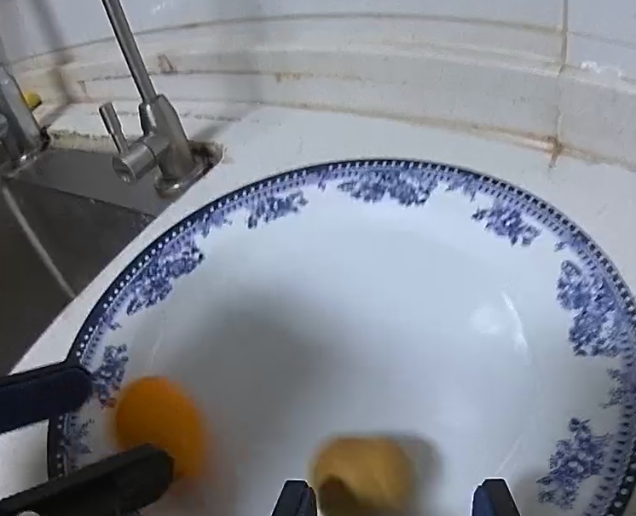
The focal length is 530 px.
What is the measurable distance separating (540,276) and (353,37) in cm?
19.6

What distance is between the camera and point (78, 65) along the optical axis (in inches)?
19.29

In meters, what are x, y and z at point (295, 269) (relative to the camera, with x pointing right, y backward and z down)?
(-0.009, -0.220, 0.005)

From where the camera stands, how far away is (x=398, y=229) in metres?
0.22

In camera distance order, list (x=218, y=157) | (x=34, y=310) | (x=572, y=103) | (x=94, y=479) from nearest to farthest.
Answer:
(x=94, y=479), (x=572, y=103), (x=34, y=310), (x=218, y=157)

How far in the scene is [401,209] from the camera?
229 millimetres

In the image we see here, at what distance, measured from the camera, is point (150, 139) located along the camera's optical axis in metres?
0.31

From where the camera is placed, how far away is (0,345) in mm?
275

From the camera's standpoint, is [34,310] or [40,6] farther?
[40,6]

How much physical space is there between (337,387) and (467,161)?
0.15 metres

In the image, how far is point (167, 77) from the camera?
41.3 cm

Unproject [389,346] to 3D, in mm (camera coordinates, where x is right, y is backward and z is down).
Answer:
(25, -180, 31)

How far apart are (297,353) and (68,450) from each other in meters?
0.09

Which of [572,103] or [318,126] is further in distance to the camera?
[318,126]

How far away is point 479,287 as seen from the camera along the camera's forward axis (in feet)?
0.62

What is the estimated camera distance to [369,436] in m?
0.16

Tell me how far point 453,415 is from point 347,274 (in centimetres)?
7.7

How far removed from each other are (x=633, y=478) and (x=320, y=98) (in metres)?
0.29

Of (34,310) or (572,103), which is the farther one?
(34,310)

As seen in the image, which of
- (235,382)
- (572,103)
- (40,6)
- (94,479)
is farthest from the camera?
(40,6)

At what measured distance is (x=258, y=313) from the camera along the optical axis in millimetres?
206

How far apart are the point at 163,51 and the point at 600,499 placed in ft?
1.39

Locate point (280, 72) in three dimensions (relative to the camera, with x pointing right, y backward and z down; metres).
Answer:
(-0.028, -0.343, -0.127)
